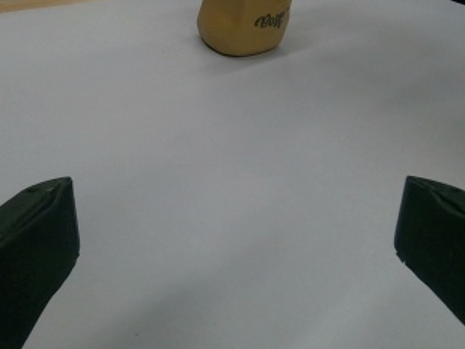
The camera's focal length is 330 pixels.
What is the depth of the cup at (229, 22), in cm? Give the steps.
Real size ~ 8.2 cm
Opposite edges: (197, 22), (288, 22)
Apparent size = 288 - 197 = 91 px
Depth = focal length * real size / apparent size = 330 * 8.2 / 91 = 29.7 cm
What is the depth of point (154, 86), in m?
0.252
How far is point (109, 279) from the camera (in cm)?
14.2
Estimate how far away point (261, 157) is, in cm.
20.8
